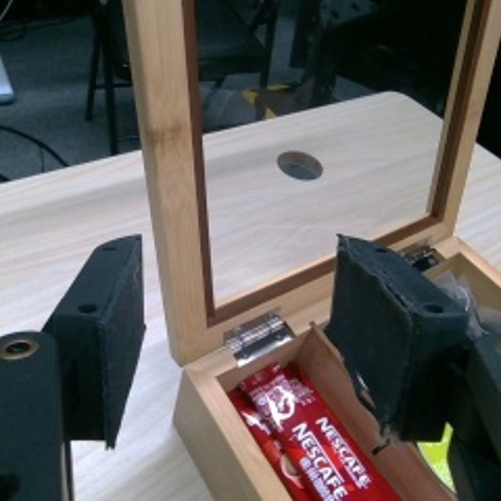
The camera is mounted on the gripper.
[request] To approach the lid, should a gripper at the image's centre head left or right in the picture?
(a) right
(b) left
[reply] (a)
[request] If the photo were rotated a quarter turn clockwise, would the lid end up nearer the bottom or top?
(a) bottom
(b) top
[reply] (a)
